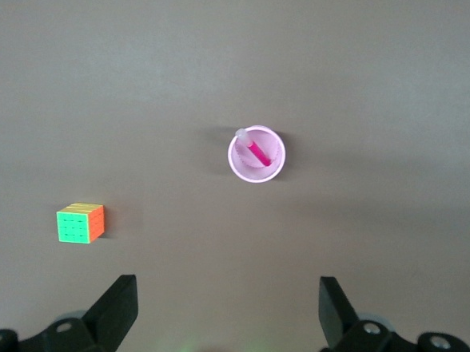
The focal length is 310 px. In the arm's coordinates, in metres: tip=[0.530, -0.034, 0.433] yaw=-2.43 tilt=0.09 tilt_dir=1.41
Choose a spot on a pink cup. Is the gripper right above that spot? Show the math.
Pink cup: at (260, 175)
Spot straight below the gripper: (258, 177)
Error right in the picture ≈ 0.005 m
Error up in the picture ≈ 0.012 m
Picture right, in the arm's axes = (cos(yaw), sin(yaw)) = (cos(-2.43), sin(-2.43)) = (-0.757, -0.653)
Picture up, in the arm's axes = (-sin(yaw), cos(yaw)) = (0.653, -0.757)
Move = error right · picture right + error up · picture up = 0.005 · (-0.757, -0.653) + 0.012 · (0.653, -0.757) = (0.004, -0.012) m
Goal = tip + move = (0.530, -0.034) + (0.004, -0.012) = (0.534, -0.046) m
Length of the move = √(0.004² + (-0.012)²) = 0.013 m
Lined up (within 0.02 m)? 0.013 < 0.02, so yes
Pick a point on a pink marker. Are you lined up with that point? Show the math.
Pink marker: at (242, 135)
Spot straight below the gripper: (258, 177)
Error right in the picture ≈ -0.019 m
Error up in the picture ≈ 0.081 m
Picture right, in the arm's axes = (cos(yaw), sin(yaw)) = (cos(-2.43), sin(-2.43)) = (-0.757, -0.653)
Picture up, in the arm's axes = (-sin(yaw), cos(yaw)) = (0.653, -0.757)
Move = error right · picture right + error up · picture up = -0.019 · (-0.757, -0.653) + 0.081 · (0.653, -0.757) = (0.067, -0.049) m
Goal = tip + move = (0.530, -0.034) + (0.067, -0.049) = (0.597, -0.083) m
Length of the move = √(0.067² + (-0.049)²) = 0.083 m
Lined up (within 0.02 m)? 0.083 ≥ 0.02, so no
